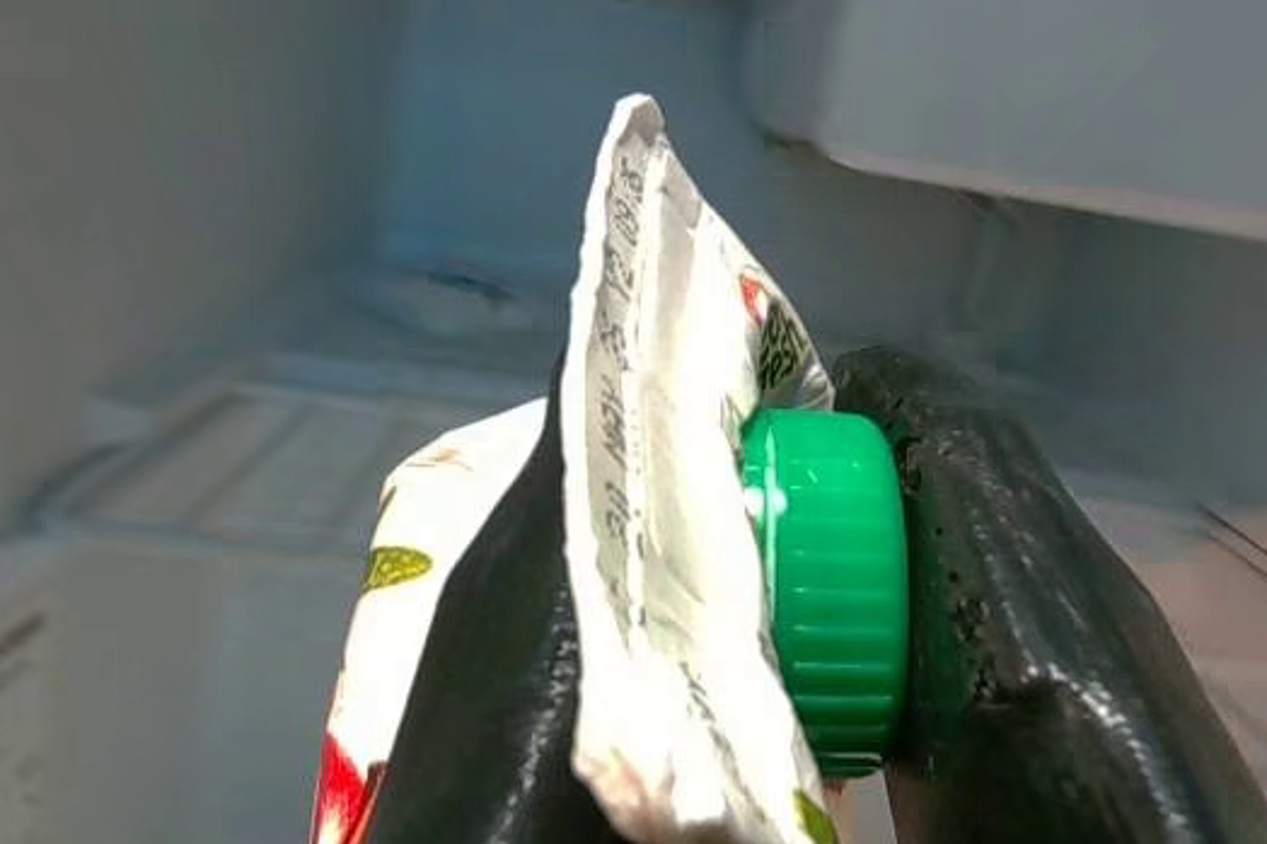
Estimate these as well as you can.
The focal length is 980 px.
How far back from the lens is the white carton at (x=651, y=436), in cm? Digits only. 6.9
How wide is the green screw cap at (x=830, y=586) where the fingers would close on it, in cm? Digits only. 1.0
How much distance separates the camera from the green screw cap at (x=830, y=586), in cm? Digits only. 6.8
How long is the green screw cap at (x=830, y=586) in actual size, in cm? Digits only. 2.7
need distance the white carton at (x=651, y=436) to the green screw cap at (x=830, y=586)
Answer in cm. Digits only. 1.6
